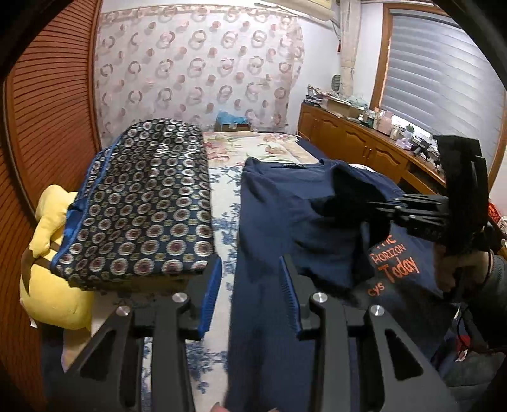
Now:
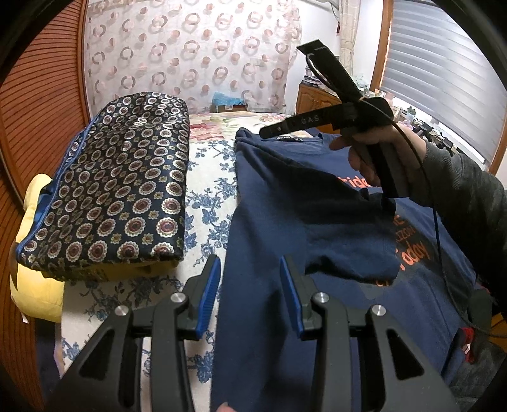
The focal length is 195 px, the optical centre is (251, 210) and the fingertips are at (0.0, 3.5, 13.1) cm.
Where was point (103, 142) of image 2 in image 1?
[129, 166]
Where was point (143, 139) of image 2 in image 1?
[169, 167]
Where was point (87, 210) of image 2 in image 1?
[125, 230]
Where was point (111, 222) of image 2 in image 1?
[154, 243]
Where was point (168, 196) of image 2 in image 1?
[200, 222]
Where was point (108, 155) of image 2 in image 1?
[136, 179]
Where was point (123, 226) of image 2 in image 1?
[165, 246]
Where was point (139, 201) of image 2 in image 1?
[176, 226]
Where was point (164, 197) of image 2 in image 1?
[197, 224]
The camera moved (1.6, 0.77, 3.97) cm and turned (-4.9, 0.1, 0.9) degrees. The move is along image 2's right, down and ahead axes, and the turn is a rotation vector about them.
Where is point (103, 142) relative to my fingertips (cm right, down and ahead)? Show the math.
Match in image 1: (129, 166)
Lens distortion: too large to triangulate
Depth by eye ~ 17.9 cm
Right of the camera ~ -18.4 cm
Down from the camera ~ -8.5 cm
From the fingertips = (right, down, depth) - fingertips = (-18.4, -8.5, 17.9) - (0.0, 3.5, 13.1) = (-18.4, -12.0, 4.8) cm
Between the fingers? no
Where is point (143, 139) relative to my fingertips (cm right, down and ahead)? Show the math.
Match in image 1: (169, 167)
Lens distortion: too large to triangulate
Depth by eye ~ 18.8 cm
Right of the camera ~ -12.4 cm
Down from the camera ~ -8.2 cm
From the fingertips = (right, down, depth) - fingertips = (-12.4, -8.2, 18.8) - (0.0, 3.5, 13.1) = (-12.4, -11.7, 5.7) cm
Between the fingers? no
